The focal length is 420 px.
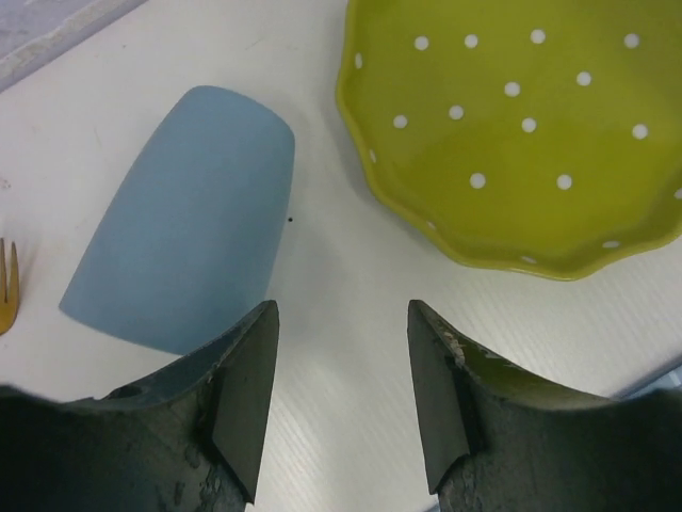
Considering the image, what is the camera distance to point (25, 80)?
0.730 feet

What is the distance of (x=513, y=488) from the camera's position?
0.062 m

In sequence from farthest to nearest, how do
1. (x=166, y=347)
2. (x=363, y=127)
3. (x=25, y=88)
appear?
1. (x=25, y=88)
2. (x=363, y=127)
3. (x=166, y=347)

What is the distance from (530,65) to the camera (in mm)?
203

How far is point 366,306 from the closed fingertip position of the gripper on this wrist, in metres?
0.061

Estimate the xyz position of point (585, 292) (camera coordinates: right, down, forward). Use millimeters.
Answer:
(118, 19, 205)

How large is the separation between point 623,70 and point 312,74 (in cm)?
15.5

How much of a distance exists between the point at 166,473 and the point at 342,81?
0.179 m

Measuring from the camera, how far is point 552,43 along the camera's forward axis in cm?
20.3

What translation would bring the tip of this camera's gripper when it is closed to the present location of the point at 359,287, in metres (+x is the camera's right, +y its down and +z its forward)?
(0.008, -0.003, 0.060)

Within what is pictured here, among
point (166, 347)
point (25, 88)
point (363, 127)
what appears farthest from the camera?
point (25, 88)

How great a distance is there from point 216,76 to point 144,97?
0.133 ft

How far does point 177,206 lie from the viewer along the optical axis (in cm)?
15.1

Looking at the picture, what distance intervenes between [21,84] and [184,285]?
172 millimetres

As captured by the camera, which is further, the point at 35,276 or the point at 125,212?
the point at 35,276

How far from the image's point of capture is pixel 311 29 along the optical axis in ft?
0.719

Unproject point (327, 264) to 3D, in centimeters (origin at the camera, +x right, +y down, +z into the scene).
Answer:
(-1.0, 0.4, 21.1)

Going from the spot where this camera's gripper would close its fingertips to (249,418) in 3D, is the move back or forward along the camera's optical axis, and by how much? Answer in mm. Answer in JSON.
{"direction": "back", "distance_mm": 46}

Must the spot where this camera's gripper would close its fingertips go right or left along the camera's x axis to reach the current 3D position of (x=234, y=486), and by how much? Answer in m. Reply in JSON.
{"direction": "left", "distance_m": 0.022}

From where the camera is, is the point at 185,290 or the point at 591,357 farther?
the point at 591,357

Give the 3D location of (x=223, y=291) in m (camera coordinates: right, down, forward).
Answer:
(-0.048, 0.014, 0.160)

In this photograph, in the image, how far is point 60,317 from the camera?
0.213 m

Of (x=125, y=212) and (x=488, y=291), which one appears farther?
(x=488, y=291)

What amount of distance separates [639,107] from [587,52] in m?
0.037

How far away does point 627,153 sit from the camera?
0.202m

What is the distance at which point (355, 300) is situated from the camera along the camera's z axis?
0.209 m

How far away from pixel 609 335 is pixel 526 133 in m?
0.108
